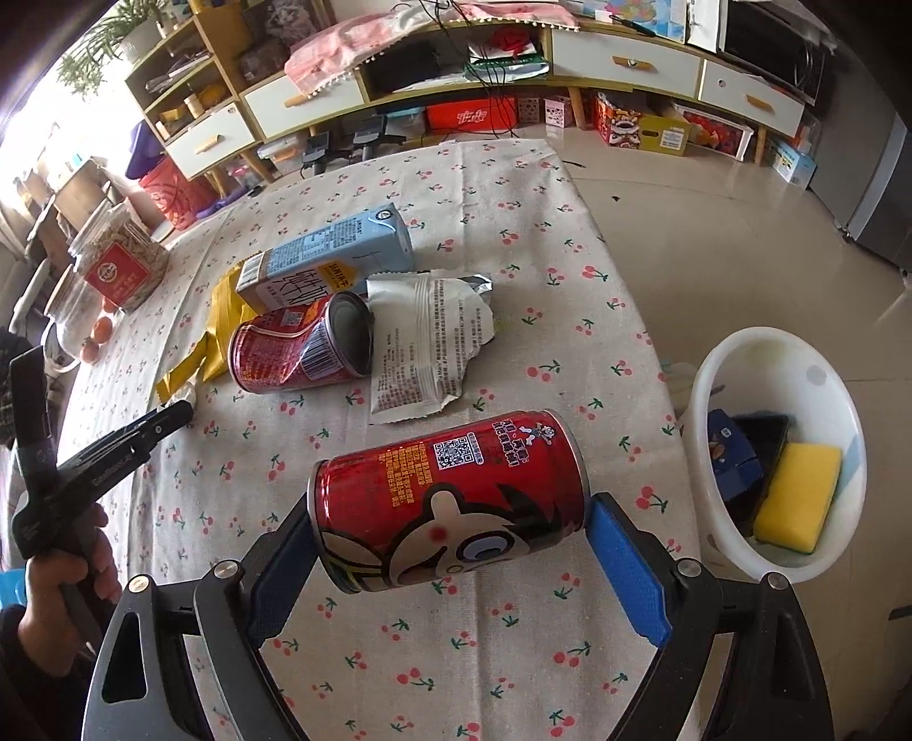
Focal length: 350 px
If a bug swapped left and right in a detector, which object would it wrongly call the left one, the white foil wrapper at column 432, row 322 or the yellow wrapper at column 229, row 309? the white foil wrapper
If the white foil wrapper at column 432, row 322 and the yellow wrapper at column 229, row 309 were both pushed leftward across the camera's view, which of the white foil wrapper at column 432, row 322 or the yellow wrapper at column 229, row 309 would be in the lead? the yellow wrapper
